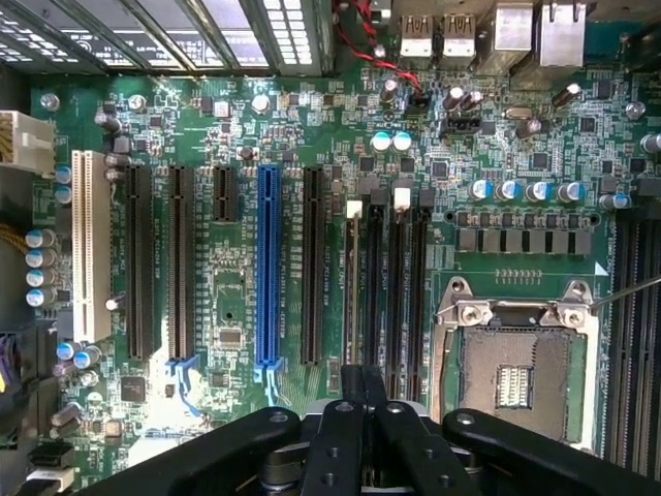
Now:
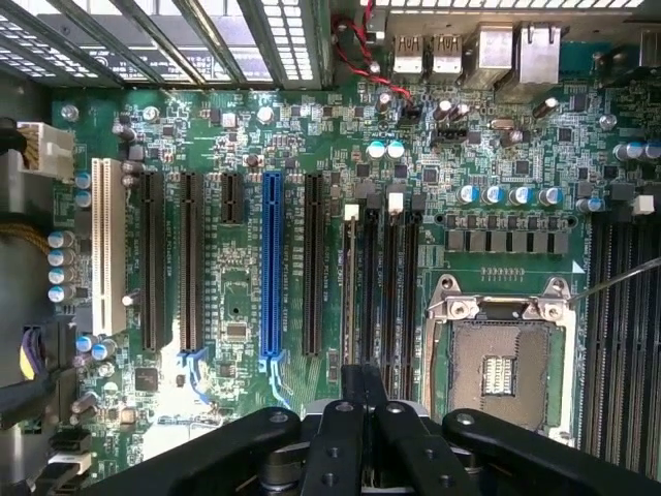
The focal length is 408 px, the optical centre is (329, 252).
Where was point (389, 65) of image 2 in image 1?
[396, 50]
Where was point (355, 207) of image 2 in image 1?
[358, 203]
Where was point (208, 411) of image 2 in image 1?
[199, 424]
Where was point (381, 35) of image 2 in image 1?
[387, 13]
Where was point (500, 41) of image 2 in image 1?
[518, 20]
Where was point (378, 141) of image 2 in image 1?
[383, 131]
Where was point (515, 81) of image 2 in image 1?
[535, 64]
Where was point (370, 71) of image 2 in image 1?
[374, 55]
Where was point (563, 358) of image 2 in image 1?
[584, 368]
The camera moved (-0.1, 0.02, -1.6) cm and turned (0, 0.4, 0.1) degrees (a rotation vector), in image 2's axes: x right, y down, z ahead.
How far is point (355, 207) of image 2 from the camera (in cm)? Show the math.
Same point in image 1: (358, 203)
Lens distortion: small
Corrected for the turn = (358, 203) rotated by (0, -0.4, -0.1) degrees = (355, 203)
Parallax in y = 203 - 207 = -4 px, too small to triangulate
Estimated depth ≈ 19.0 cm
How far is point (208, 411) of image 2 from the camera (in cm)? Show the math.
Same point in image 1: (199, 424)
Lens distortion: small
Corrected for the turn = (199, 424) rotated by (0, -0.4, -0.1) degrees = (196, 425)
Parallax in y = 425 - 411 = 14 px
Pixels from centre = 425 - 252 = 173 px
Depth = (focal length * move down - pixels from centre * move ahead) / parallax = (408 * 0.02 - 173 * (-1.6)) / 14 = (8.16 - (-276.8)) / 14 = 284.96 / 14 = 20.4 cm
